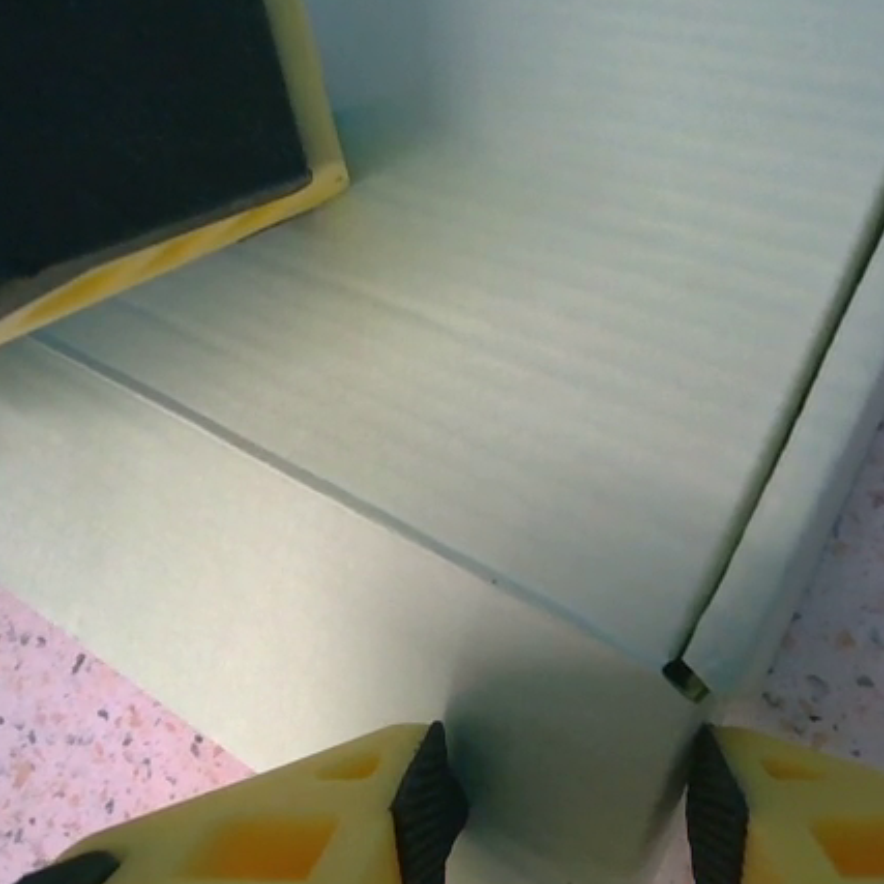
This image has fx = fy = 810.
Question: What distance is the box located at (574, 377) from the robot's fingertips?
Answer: 45 millimetres

